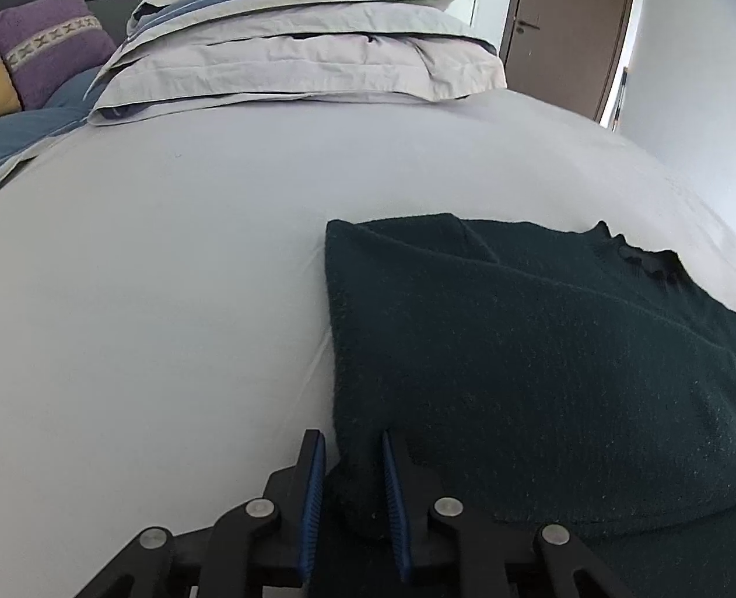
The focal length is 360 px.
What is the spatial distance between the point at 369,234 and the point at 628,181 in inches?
22.22

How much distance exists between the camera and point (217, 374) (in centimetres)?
13.5

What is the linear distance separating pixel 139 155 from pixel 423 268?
0.344m

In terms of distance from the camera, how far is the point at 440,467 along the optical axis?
10.8 cm

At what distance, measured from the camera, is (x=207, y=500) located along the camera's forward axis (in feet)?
0.320

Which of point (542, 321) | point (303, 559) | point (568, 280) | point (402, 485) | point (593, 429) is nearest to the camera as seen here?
point (303, 559)

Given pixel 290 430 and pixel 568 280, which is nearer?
pixel 290 430

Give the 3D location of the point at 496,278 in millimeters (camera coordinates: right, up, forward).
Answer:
(66, 12, 176)

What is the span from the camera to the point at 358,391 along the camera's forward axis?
12.5cm

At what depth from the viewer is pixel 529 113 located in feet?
2.267

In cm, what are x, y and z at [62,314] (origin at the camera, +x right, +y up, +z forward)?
(-17.2, -0.2, 14.7)

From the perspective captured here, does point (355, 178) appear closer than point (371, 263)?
No

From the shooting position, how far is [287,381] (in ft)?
0.449

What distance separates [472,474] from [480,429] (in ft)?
0.057

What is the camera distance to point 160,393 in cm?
12.4

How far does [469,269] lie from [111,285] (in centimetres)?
19.8

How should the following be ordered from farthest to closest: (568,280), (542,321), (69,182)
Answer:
(69,182)
(568,280)
(542,321)

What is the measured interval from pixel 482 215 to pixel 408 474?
0.734 feet

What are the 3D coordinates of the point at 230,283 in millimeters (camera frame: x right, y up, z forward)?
(-71, 9, 175)

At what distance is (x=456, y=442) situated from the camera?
0.115 m

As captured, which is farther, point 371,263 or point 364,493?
point 371,263

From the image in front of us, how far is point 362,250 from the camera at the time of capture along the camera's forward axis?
18.6 cm

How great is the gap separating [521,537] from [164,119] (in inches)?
23.34
